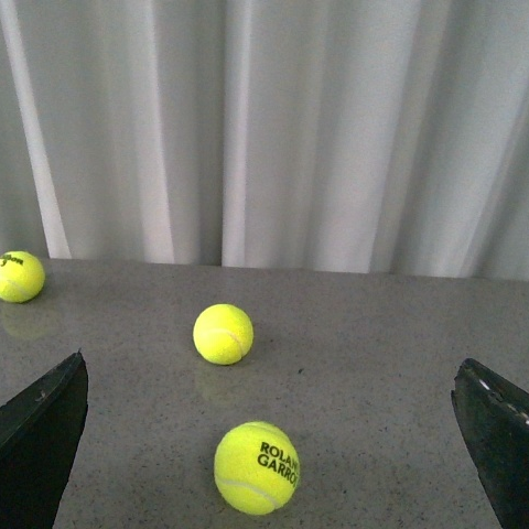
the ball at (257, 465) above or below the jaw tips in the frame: below
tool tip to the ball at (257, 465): 0.255m
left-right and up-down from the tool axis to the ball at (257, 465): 0.014m to the right, 0.218m down
